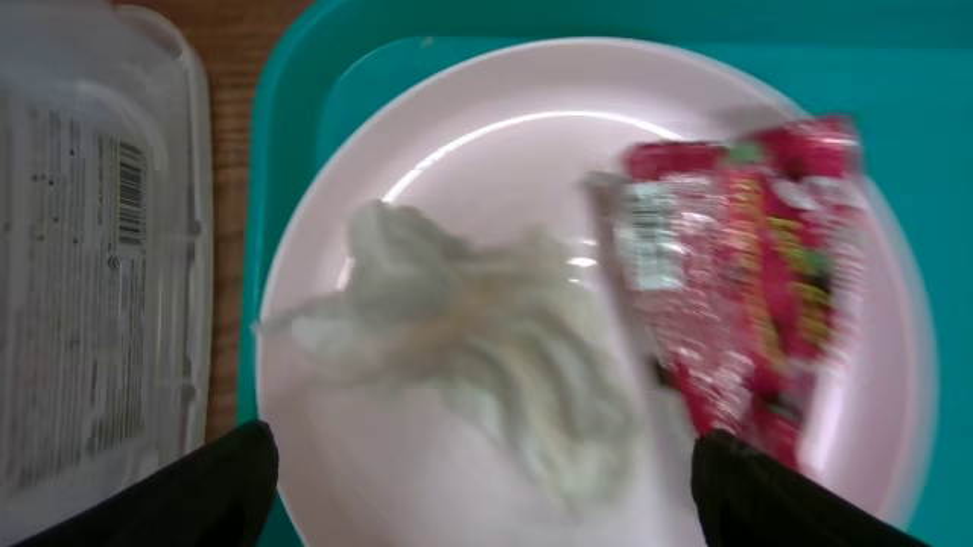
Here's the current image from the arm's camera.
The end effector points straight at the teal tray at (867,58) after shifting 0.13 m right and 0.07 m up.
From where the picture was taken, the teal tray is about 0.17 m away.
